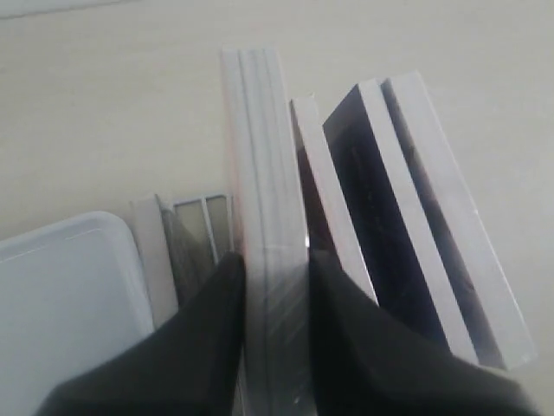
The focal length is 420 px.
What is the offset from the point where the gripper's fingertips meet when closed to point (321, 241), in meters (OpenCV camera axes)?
(0.020, -0.007, 0.083)

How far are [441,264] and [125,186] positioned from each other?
29.7 centimetres

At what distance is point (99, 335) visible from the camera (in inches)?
14.04

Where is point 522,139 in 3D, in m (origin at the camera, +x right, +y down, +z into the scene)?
(0.263, -0.052, 0.458)

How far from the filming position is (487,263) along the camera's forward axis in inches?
7.72

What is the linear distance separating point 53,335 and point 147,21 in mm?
313

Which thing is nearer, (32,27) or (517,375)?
(517,375)

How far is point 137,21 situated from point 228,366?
1.484 ft

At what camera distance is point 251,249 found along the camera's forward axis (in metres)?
0.108

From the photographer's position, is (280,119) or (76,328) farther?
(76,328)

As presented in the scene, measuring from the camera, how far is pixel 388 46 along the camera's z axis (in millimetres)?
471

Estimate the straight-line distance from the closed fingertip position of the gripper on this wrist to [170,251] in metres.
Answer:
0.080

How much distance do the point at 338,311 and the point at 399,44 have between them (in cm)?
44.8

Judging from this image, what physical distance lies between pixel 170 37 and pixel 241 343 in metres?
0.428

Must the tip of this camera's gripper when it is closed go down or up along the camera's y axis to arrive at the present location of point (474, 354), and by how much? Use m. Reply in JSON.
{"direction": "down", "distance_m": 0.039}

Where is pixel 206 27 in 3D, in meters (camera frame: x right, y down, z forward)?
(-0.072, -0.170, 0.452)

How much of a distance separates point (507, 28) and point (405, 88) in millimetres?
368

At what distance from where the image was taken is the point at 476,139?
45.2 centimetres

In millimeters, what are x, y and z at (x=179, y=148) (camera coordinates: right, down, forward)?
(-93, -39, 413)

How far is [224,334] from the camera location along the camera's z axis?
0.076 metres

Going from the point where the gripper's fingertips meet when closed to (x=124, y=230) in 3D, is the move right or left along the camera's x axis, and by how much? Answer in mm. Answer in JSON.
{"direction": "left", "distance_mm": 135}

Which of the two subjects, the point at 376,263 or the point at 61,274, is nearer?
the point at 376,263

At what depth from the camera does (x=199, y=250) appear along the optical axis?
38.8 cm

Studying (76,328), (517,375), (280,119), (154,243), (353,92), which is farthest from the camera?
(517,375)

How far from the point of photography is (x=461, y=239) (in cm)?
19.8

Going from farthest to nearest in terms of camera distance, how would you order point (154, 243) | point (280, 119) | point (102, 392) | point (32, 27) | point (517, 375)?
point (32, 27) → point (517, 375) → point (154, 243) → point (280, 119) → point (102, 392)

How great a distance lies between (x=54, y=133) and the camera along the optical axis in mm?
403
